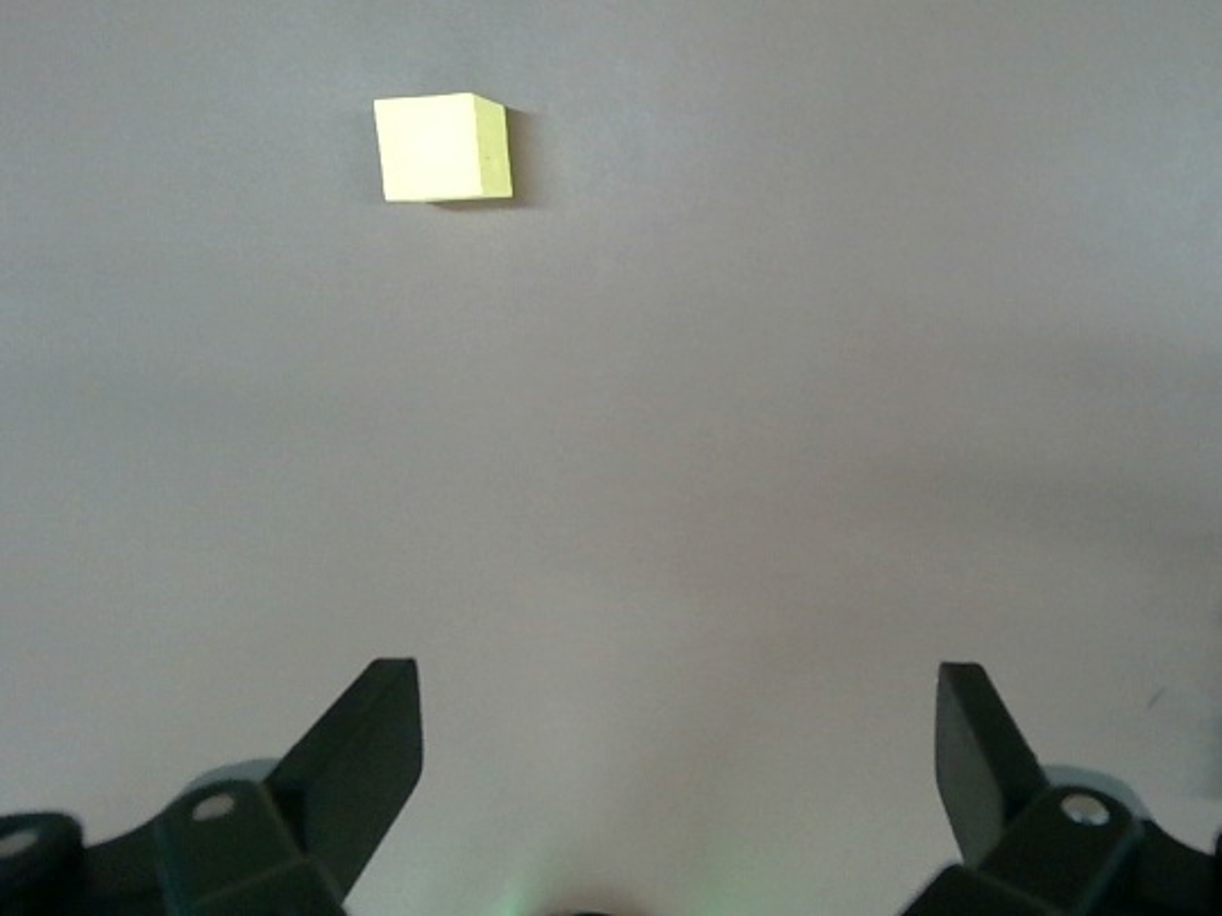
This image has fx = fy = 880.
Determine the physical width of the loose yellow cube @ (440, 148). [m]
Approx. 0.080 meters.
